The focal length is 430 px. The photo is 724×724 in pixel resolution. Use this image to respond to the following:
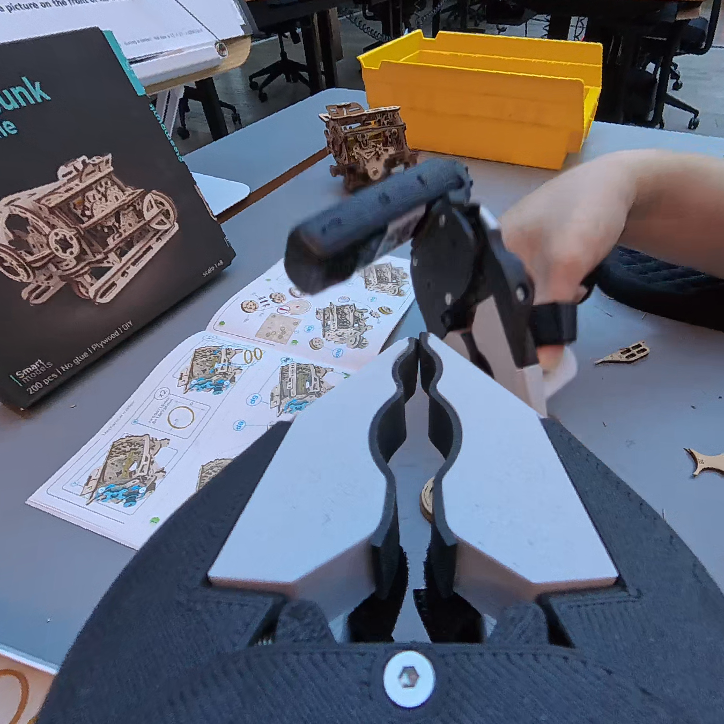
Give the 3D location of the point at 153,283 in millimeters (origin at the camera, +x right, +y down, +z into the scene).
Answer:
(-155, -59, 362)

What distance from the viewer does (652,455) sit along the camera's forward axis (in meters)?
0.24

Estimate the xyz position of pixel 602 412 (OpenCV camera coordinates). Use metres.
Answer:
(0.162, 0.034, 0.267)

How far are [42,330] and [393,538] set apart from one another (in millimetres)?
315

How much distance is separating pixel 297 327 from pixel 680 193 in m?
0.28

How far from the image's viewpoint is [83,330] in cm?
32.9

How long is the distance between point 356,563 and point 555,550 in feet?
0.10

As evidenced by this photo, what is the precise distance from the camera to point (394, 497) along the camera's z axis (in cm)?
7.6

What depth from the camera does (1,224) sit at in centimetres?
29.0

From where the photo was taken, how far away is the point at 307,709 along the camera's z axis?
0.156 ft

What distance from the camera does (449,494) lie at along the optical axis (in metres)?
0.08

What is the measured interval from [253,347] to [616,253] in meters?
0.32

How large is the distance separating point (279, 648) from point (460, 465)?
0.04 meters

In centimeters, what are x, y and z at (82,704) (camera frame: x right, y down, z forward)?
(-3.3, 4.1, 5.6)

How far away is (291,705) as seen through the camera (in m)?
0.05

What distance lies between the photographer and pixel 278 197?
1.749 ft

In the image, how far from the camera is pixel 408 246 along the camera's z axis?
0.43 m
